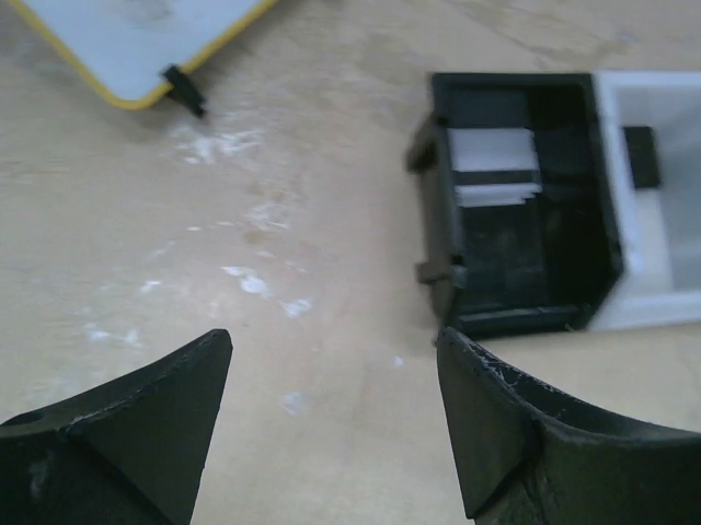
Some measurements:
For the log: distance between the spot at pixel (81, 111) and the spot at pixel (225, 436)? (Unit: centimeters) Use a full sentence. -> The vector from the spot at pixel (81, 111) to the spot at pixel (225, 436) has a length of 26.3 centimeters.
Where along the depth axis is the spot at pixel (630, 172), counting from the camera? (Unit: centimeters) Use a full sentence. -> The estimated depth of the spot at pixel (630, 172) from the camera is 36.5 centimeters.
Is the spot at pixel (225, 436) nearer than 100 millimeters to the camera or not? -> nope
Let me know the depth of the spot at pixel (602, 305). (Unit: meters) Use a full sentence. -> Relative to the camera, the spot at pixel (602, 305) sits at a depth of 0.298 meters.
